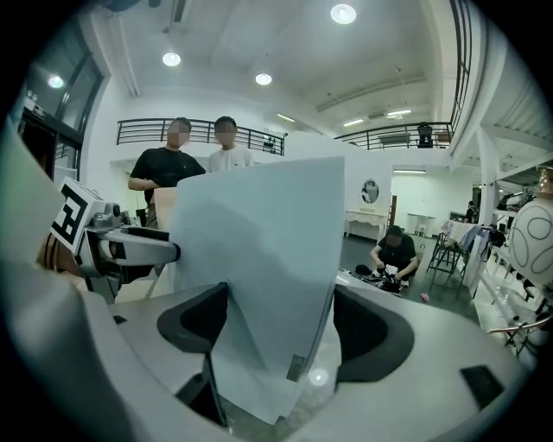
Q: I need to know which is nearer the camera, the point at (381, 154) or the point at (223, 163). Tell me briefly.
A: the point at (223, 163)
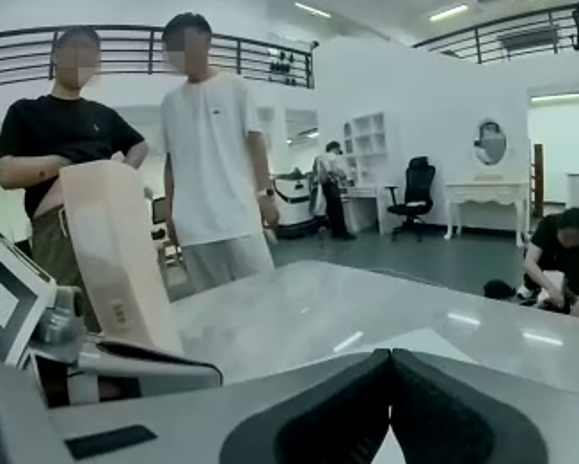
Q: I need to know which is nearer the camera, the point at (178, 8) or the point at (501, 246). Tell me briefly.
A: the point at (501, 246)
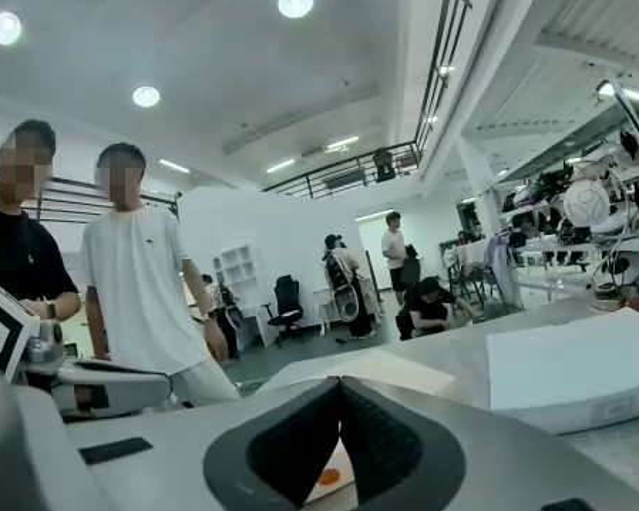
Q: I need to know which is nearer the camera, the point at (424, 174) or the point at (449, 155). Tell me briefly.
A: the point at (449, 155)
